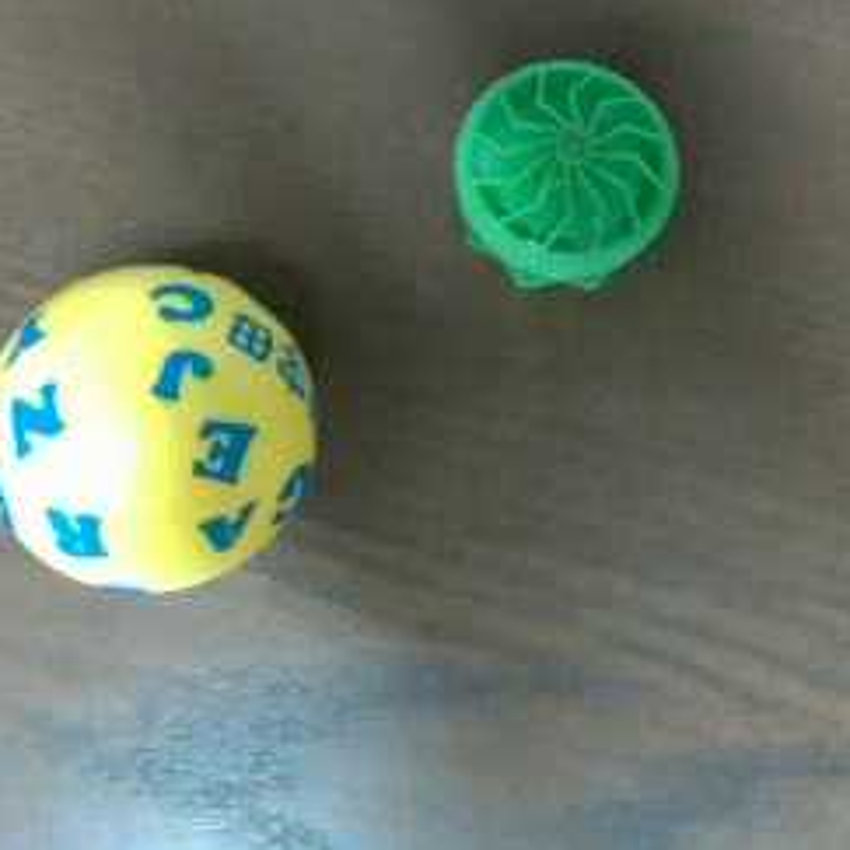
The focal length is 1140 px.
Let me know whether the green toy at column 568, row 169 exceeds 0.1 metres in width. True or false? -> false
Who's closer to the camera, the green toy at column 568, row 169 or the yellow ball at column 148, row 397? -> the yellow ball
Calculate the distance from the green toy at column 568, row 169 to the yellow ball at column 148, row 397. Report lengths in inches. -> 4.2 inches
